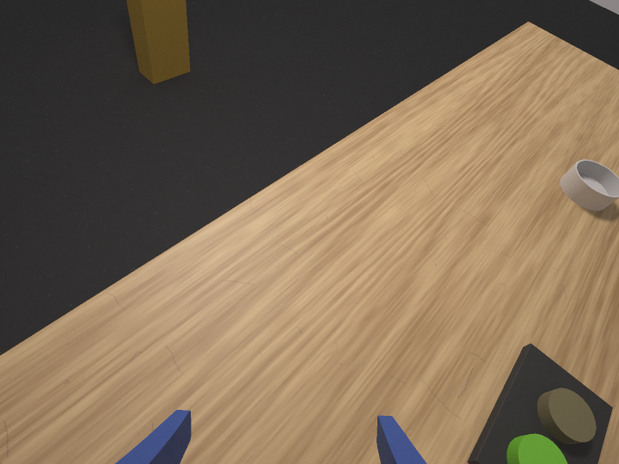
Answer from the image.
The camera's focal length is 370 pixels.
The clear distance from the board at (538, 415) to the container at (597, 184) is 183 mm.
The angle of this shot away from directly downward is 37°.
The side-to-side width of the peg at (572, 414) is 28 mm.
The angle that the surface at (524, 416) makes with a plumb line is 90°.
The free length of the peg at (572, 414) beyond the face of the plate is 10 mm.
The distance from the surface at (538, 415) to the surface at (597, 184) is 266 mm.
